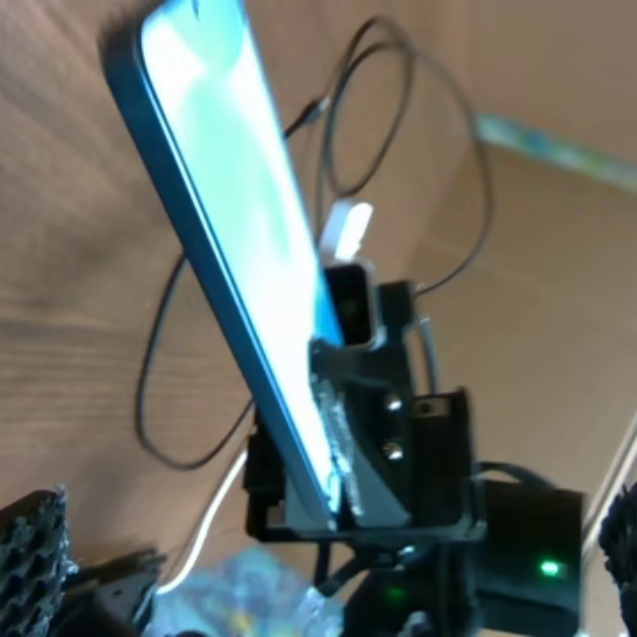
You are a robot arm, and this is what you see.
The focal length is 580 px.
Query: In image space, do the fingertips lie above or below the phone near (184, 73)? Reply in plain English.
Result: In the image, the fingertips are below the phone near (184, 73).
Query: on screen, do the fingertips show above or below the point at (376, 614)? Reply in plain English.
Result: The fingertips appear above the point at (376, 614) in the picture.
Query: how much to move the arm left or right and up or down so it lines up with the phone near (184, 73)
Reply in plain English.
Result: 0.027 m left and 0.066 m up to line up with the phone near (184, 73).
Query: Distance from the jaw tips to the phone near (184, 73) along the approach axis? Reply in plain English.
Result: I'd say 0.056 m.
